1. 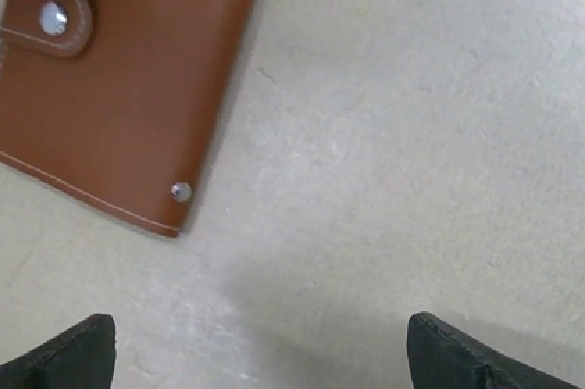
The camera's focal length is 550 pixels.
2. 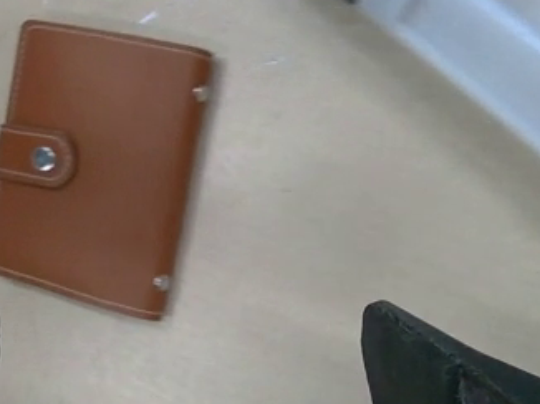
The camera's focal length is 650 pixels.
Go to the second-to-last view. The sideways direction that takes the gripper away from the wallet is right.
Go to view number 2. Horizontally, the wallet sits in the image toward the left.
